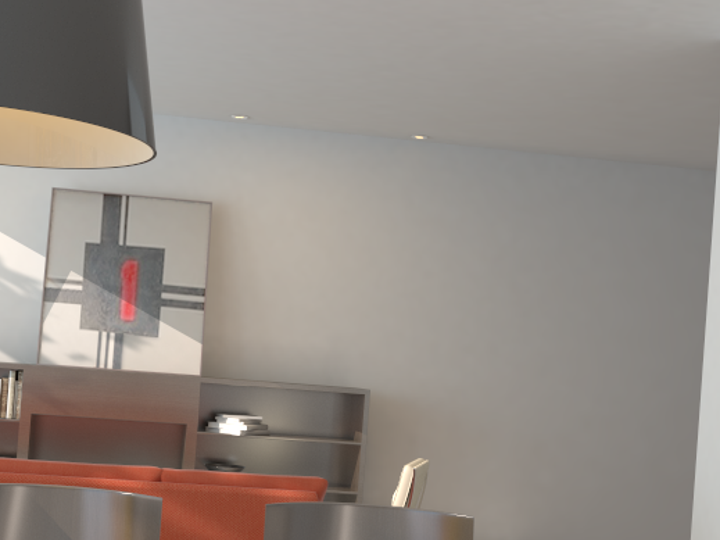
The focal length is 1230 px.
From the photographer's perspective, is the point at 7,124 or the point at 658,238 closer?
the point at 7,124

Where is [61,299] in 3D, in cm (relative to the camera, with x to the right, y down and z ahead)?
(-220, 21, 899)

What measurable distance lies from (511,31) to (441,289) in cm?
345

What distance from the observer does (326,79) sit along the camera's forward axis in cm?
804

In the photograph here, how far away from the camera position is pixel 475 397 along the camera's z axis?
32.2ft

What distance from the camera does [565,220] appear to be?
33.0 feet

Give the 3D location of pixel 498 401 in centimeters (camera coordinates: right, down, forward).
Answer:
(111, 106, 987)

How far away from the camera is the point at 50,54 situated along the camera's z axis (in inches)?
69.8

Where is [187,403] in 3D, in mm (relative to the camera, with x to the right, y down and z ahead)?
(-1232, 953, 8721)

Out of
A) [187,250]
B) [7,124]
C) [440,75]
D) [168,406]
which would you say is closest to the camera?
[7,124]

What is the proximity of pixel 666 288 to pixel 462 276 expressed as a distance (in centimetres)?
171

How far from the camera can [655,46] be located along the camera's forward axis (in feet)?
22.4

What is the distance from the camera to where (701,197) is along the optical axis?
10309 millimetres

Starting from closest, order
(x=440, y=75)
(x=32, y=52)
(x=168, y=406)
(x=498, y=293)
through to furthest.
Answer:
(x=32, y=52)
(x=440, y=75)
(x=168, y=406)
(x=498, y=293)

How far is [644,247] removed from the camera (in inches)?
401

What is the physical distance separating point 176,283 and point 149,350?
1.81 ft

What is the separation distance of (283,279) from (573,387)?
251 centimetres

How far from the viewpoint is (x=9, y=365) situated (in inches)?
335

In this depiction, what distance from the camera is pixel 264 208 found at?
9.61 m

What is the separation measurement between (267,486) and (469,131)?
516 cm

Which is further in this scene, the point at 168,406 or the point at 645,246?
the point at 645,246

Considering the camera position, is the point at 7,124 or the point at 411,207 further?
the point at 411,207

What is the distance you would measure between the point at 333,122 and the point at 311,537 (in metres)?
6.84
